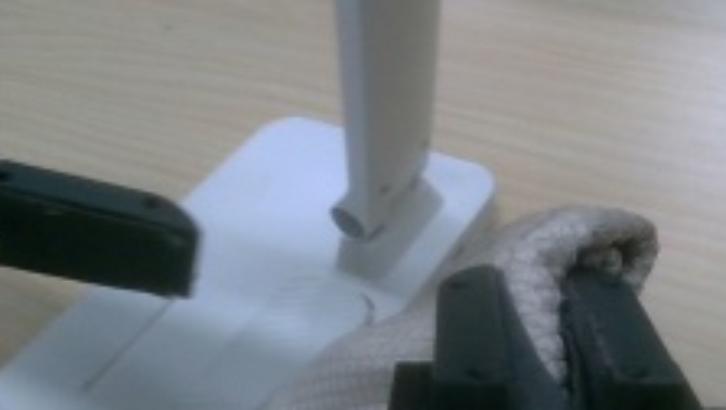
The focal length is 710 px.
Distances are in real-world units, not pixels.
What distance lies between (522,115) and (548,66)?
0.129 ft

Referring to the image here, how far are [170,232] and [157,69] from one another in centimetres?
28.2

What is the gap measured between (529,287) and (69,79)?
0.390m

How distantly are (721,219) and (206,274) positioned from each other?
0.644ft

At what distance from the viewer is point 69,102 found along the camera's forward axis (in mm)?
413

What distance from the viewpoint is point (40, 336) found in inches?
10.74

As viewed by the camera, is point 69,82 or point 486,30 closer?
point 486,30

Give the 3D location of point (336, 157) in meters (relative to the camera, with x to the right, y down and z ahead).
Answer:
(-0.009, -0.019, 0.307)

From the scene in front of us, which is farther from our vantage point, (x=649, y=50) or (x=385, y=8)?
(x=649, y=50)

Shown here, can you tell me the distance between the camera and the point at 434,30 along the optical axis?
20.3 centimetres

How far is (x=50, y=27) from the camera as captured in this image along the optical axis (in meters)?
0.479

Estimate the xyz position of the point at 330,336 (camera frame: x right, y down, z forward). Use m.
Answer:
(-0.010, 0.043, 0.232)

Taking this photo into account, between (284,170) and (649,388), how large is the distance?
0.816ft

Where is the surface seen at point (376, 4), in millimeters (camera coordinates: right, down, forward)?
(4, -46, 171)

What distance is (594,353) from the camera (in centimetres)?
7.8

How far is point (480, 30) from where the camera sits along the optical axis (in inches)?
14.97

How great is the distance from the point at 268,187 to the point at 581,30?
181mm

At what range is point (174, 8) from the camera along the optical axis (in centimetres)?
46.6

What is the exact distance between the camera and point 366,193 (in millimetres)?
222

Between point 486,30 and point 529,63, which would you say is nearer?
point 529,63

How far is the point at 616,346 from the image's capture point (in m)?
0.078

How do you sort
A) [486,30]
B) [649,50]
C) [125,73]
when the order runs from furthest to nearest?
[125,73], [486,30], [649,50]

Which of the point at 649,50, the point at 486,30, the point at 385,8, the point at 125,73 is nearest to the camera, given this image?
the point at 385,8
